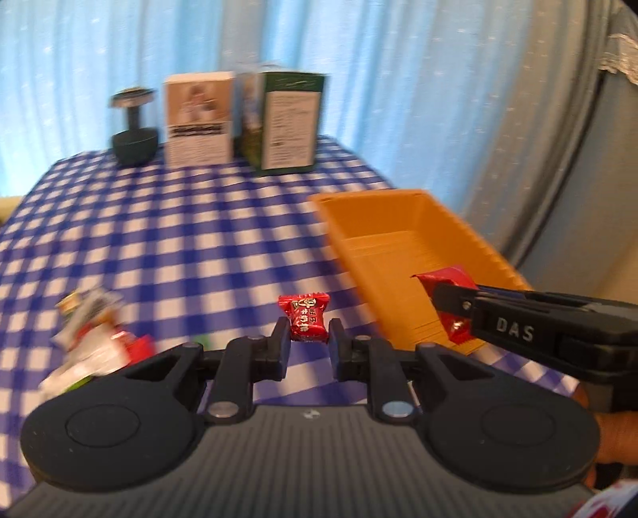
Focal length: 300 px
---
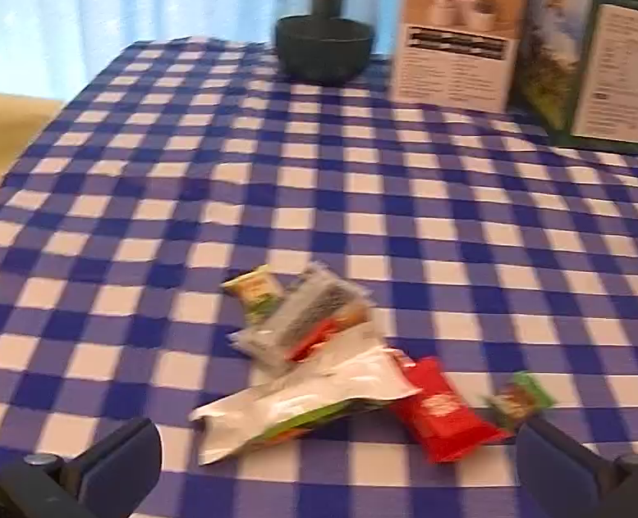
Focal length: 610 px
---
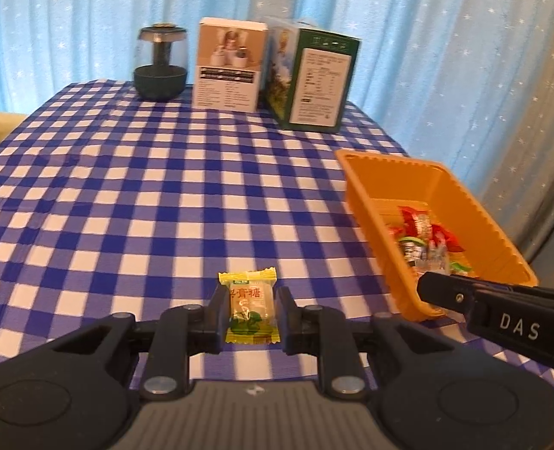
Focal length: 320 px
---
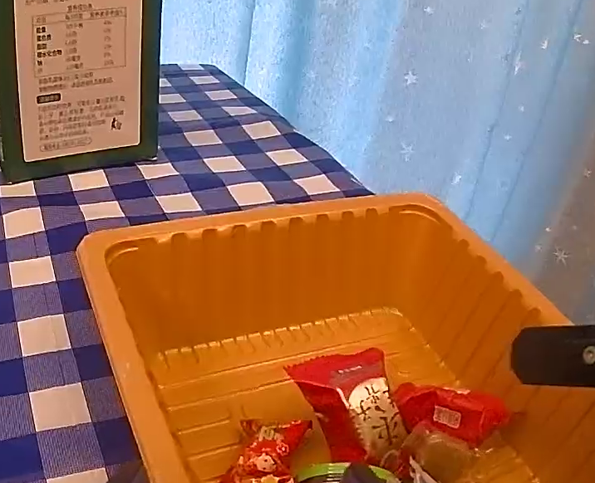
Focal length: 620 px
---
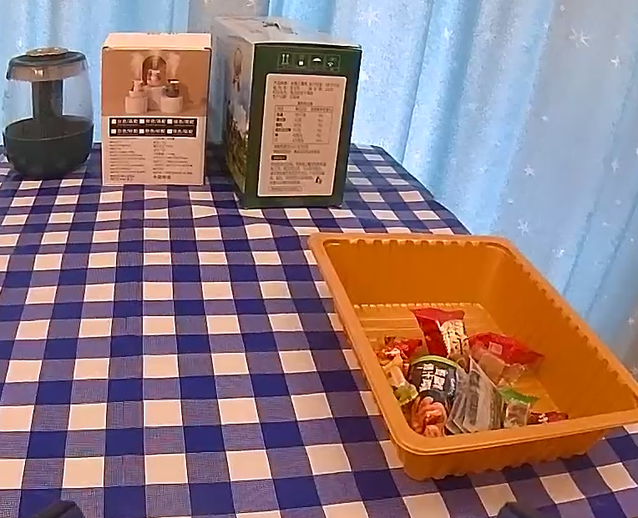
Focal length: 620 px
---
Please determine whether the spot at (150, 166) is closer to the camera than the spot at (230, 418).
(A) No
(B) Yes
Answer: (A) No
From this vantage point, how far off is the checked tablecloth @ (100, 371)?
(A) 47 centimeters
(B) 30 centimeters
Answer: (A) 47 centimeters
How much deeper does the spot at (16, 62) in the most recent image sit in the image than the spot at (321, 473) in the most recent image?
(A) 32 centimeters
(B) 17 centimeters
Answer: (A) 32 centimeters
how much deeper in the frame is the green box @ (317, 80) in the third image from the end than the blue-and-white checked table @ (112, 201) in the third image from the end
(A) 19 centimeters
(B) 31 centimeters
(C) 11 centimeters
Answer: (A) 19 centimeters
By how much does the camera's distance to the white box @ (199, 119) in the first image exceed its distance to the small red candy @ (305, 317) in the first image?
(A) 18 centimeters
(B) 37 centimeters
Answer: (B) 37 centimeters
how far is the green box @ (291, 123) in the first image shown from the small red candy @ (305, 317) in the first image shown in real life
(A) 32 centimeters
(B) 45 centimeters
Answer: (B) 45 centimeters
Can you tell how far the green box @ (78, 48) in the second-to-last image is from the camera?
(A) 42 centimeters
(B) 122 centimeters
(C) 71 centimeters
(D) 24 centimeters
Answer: (A) 42 centimeters
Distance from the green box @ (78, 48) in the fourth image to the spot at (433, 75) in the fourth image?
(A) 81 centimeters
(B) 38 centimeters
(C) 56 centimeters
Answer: (C) 56 centimeters
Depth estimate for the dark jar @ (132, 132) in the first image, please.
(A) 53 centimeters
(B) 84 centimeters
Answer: (A) 53 centimeters
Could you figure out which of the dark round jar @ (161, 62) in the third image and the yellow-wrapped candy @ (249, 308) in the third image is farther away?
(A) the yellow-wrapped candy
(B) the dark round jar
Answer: (B) the dark round jar
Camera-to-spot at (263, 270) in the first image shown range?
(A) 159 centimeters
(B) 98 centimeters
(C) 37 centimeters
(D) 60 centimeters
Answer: (C) 37 centimeters
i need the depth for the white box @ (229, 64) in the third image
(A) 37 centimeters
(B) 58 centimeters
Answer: (B) 58 centimeters
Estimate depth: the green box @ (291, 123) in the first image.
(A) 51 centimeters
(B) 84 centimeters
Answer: (A) 51 centimeters
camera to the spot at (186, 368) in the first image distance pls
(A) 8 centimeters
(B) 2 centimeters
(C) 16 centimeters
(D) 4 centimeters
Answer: (A) 8 centimeters
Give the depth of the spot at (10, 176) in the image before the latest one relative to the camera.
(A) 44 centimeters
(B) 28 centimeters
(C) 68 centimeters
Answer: (A) 44 centimeters
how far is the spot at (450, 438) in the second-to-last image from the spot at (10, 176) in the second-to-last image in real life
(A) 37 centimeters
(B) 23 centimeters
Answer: (A) 37 centimeters
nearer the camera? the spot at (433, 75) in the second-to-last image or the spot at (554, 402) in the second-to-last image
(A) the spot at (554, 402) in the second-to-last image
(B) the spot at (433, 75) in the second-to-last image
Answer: (A) the spot at (554, 402) in the second-to-last image
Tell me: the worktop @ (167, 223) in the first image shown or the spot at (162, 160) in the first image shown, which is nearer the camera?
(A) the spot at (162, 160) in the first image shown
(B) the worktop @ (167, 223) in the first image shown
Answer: (B) the worktop @ (167, 223) in the first image shown
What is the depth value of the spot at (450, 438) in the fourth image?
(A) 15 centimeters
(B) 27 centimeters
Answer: (B) 27 centimeters
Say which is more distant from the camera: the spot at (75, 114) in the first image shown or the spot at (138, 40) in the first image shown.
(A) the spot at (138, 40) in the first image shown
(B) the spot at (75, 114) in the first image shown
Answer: (B) the spot at (75, 114) in the first image shown
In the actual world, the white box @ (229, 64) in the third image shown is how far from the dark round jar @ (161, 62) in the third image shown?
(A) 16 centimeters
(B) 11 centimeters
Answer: (A) 16 centimeters
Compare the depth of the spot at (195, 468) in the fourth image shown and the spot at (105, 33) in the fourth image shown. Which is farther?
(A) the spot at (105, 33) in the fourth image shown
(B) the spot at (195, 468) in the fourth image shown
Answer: (A) the spot at (105, 33) in the fourth image shown
